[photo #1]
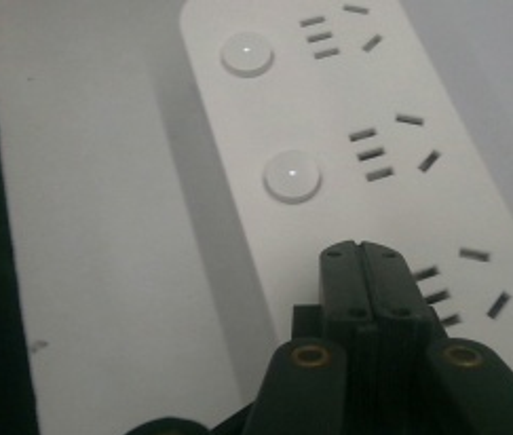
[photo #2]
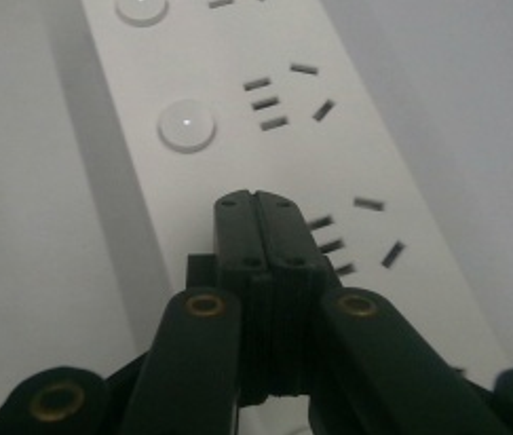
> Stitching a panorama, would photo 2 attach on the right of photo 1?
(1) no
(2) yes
2
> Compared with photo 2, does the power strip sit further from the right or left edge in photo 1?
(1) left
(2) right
1
